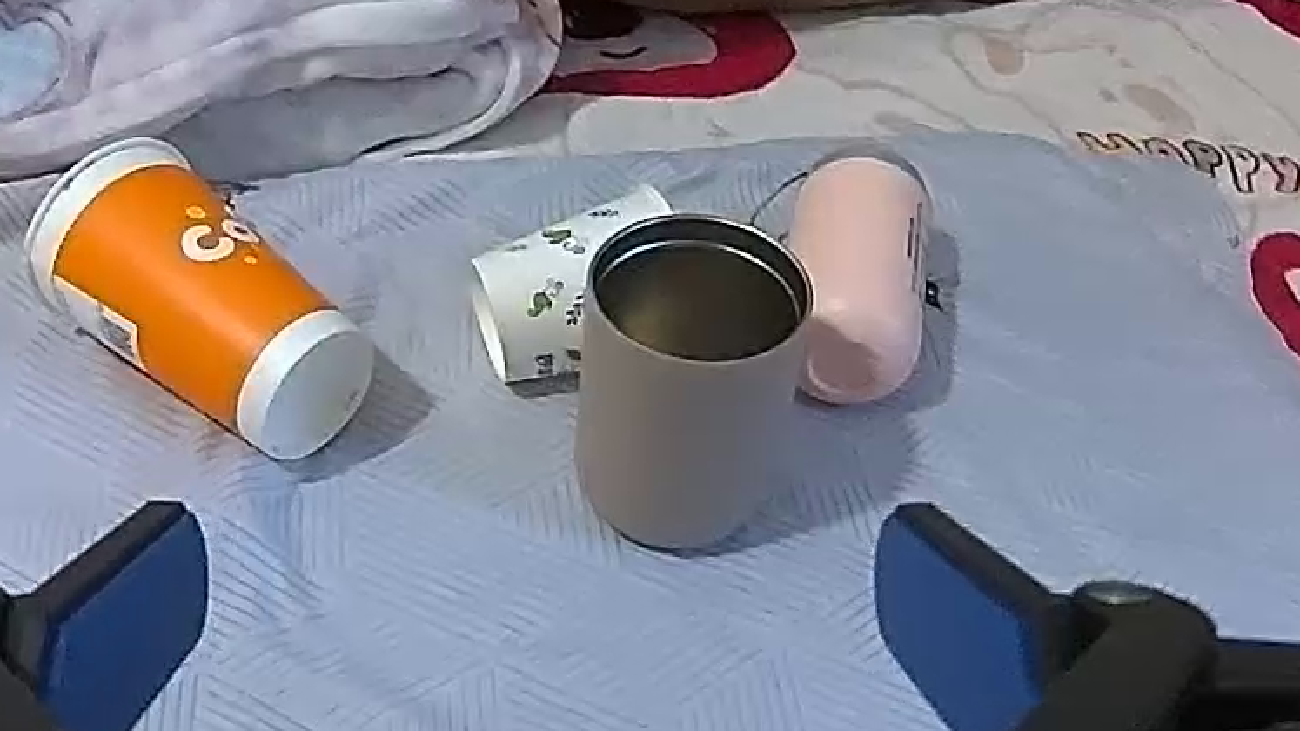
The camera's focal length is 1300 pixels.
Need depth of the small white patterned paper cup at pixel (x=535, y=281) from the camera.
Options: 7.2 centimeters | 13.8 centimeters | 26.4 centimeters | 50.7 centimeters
50.7 centimeters
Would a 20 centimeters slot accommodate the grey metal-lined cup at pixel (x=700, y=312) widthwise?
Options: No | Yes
Yes
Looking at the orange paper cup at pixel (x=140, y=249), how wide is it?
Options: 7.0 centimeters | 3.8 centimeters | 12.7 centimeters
7.0 centimeters
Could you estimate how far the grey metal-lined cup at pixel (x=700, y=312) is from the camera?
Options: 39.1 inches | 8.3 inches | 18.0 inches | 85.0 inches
18.0 inches
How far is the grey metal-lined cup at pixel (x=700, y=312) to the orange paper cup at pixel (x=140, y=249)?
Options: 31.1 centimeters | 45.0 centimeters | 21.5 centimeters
21.5 centimeters
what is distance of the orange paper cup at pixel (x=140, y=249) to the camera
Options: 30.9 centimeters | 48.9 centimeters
48.9 centimeters
